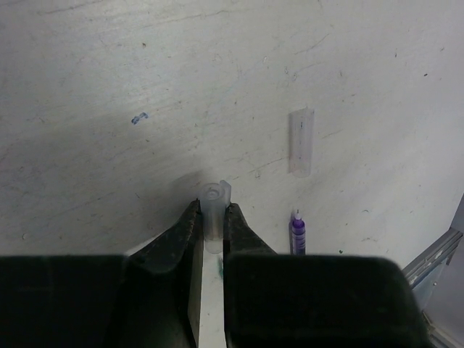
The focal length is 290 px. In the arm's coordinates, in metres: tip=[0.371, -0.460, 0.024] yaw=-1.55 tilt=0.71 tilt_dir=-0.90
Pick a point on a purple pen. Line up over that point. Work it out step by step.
Purple pen: pixel (299, 232)
Where the gripper would land: (216, 208)
Gap right in the picture ≈ 0.067 m
Gap up in the picture ≈ -0.044 m
Picture right, in the arm's axes = (cos(yaw), sin(yaw)) = (cos(-1.55), sin(-1.55)) = (0.021, -1.000)
Picture up, in the arm's axes = (-sin(yaw), cos(yaw)) = (1.000, 0.021)
Move = gap right × picture right + gap up × picture up = 0.067 × (0.021, -1.000) + (-0.044) × (1.000, 0.021) = (-0.043, -0.068) m
Goal = tip + move = (0.371, -0.460) + (-0.043, -0.068) = (0.328, -0.528) m
Distance to move = √((-0.043)² + (-0.068)²) = 0.080 m
Lined up already (within 0.02 m)? 0.080 ≥ 0.02, so no
